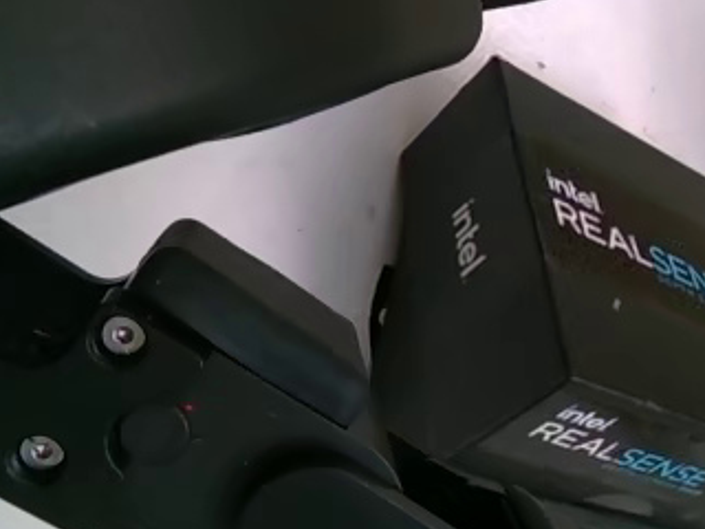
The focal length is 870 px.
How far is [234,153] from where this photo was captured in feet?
0.692

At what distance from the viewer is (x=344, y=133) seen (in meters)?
0.228

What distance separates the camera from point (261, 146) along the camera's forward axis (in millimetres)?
215

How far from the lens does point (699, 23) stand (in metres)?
0.302

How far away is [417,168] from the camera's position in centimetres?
22.9

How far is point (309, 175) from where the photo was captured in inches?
8.69

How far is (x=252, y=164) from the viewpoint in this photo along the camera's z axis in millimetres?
213

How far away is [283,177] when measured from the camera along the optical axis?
217mm

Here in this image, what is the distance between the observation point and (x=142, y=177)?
199 millimetres
